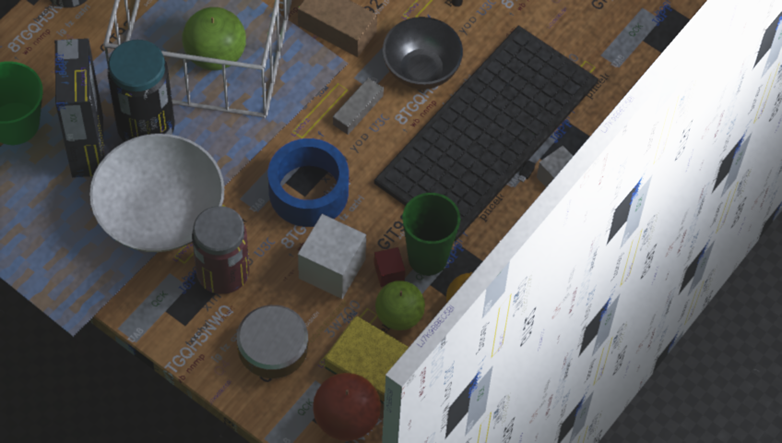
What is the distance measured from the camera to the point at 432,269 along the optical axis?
2545mm

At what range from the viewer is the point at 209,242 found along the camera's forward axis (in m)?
2.448

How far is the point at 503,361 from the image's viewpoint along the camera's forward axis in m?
2.309

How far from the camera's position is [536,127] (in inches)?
104.35

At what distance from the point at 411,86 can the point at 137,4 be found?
0.384m

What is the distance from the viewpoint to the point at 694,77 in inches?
89.60

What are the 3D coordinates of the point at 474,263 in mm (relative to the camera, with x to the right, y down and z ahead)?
(103, 52, 2575)

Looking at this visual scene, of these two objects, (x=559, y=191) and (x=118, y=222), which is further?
(x=118, y=222)

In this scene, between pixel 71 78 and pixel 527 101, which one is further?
pixel 527 101

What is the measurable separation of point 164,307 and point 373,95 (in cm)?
38.8

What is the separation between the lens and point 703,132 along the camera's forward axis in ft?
8.199

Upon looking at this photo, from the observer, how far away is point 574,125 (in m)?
2.674

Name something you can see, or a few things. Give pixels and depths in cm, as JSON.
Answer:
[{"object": "can", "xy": [272, 341], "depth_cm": 248.0}, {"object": "block", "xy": [358, 106], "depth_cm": 265.4}]

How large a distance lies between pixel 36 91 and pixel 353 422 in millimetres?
602

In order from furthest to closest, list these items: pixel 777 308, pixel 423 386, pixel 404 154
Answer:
pixel 777 308, pixel 404 154, pixel 423 386

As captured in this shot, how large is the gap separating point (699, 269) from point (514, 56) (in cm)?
56.9

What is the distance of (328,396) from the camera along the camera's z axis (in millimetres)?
2412

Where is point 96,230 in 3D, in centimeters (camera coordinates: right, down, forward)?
(-36.5, 1.1, 258.3)
